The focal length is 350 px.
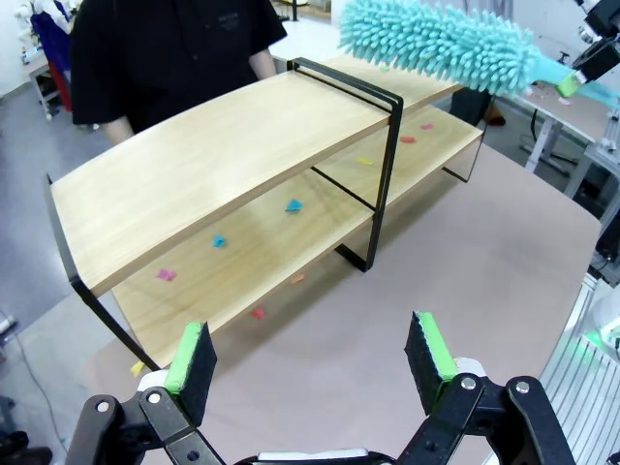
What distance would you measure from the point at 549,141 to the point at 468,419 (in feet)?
9.717

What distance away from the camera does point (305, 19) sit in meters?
1.817

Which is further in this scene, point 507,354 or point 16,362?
point 16,362

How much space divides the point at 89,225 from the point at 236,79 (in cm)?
60.0

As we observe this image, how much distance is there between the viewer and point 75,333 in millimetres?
1397

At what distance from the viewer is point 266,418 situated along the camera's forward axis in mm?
494

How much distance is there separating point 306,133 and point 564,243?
2.397 ft

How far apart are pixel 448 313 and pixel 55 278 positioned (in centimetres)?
201.3

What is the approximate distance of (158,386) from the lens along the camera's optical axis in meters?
0.095

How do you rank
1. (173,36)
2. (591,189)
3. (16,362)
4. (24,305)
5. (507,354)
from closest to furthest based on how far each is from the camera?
1. (507,354)
2. (173,36)
3. (16,362)
4. (24,305)
5. (591,189)

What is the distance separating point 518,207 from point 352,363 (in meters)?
0.597

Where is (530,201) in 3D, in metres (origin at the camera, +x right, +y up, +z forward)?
(0.591, 0.098, 0.811)

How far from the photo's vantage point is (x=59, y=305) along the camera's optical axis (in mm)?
1492

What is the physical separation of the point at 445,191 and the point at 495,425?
0.812 m

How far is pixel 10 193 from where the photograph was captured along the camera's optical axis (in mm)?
2166

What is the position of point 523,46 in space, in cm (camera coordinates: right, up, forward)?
(27.2, 24.2, 34.1)

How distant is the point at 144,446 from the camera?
0.285 ft

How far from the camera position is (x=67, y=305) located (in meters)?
1.496

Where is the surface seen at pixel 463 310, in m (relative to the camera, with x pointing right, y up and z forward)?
(0.292, -0.138, 0.615)

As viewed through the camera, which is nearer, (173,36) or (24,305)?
(173,36)

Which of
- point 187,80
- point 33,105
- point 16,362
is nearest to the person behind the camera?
point 187,80

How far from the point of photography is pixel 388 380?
53.5 centimetres

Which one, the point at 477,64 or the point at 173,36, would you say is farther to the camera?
the point at 173,36
